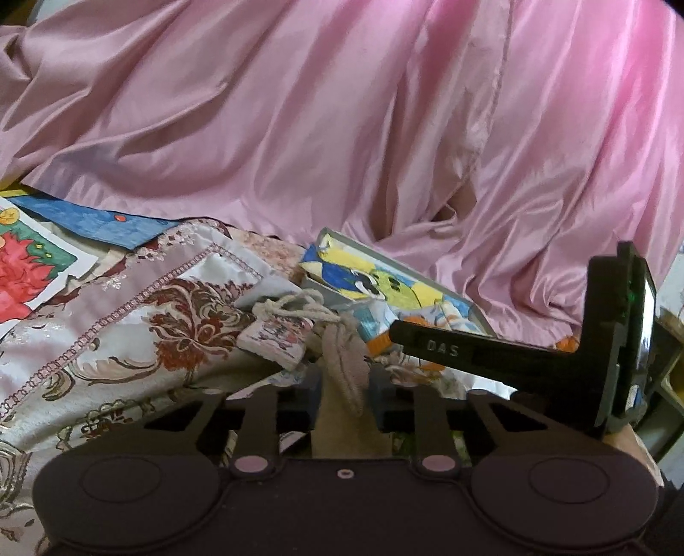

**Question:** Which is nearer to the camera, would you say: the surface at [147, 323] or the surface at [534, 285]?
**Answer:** the surface at [147, 323]

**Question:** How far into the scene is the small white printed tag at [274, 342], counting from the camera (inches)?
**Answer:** approx. 10.0 inches

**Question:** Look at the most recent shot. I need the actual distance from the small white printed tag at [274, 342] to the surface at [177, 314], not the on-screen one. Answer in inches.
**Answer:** approx. 3.8 inches

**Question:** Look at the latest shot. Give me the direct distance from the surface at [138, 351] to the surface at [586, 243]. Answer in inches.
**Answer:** approx. 36.9 inches

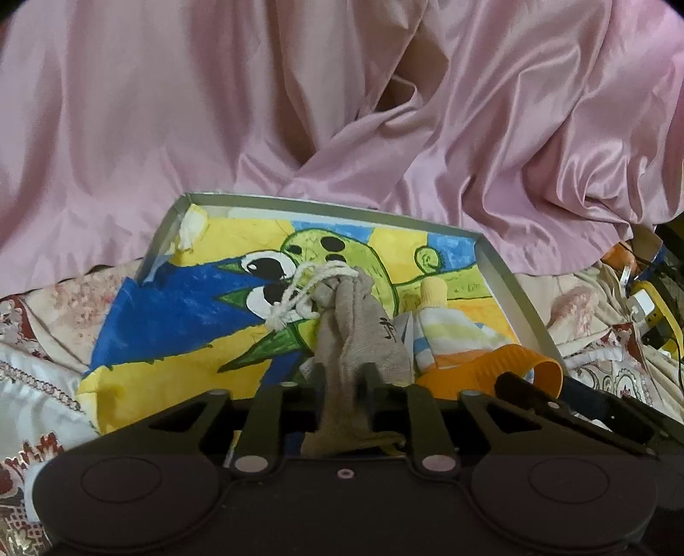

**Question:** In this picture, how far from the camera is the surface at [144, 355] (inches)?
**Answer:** approx. 7.0 inches

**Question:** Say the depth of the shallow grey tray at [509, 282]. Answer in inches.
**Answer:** approx. 12.8 inches

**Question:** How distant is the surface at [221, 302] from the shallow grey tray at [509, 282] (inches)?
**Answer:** approx. 11.6 inches

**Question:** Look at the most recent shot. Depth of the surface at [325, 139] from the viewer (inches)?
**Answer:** approx. 14.7 inches

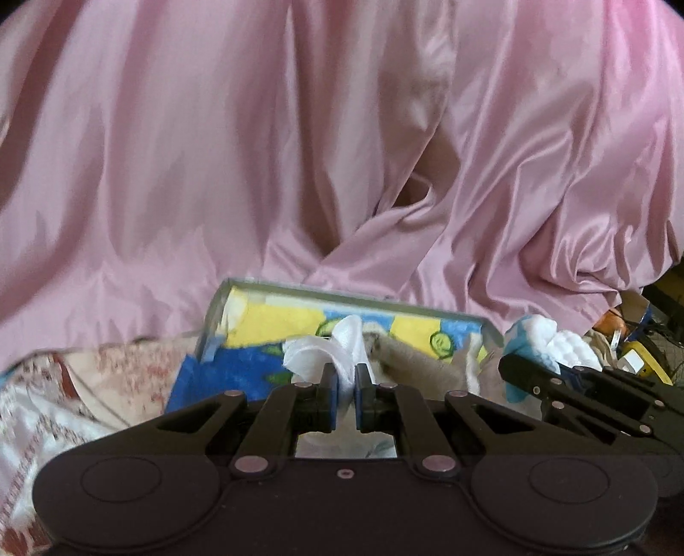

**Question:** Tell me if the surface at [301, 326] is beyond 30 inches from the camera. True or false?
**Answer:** false

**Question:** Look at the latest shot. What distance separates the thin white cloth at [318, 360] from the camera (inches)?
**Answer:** approx. 5.3 inches

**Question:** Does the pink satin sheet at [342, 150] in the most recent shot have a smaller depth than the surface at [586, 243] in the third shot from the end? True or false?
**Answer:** true

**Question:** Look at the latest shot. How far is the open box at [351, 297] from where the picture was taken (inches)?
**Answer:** approx. 15.3 inches

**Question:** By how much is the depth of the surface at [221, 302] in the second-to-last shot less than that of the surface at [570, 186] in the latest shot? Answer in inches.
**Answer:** 7.9 inches

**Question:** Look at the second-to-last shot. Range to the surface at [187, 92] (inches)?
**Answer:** approx. 11.1 inches

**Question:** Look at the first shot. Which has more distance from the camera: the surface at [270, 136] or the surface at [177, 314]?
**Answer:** the surface at [270, 136]

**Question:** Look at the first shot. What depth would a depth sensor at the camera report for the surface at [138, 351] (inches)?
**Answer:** approx. 7.9 inches

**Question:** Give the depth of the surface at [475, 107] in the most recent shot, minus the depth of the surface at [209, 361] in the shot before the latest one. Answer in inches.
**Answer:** 8.6 inches

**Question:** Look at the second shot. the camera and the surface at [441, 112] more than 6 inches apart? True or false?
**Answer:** true

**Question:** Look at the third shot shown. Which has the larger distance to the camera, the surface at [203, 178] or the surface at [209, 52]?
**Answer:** the surface at [203, 178]

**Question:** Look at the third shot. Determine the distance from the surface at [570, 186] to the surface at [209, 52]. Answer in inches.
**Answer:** approx. 23.5 inches

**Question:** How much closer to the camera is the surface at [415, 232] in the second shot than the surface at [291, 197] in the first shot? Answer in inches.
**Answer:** 10.3 inches

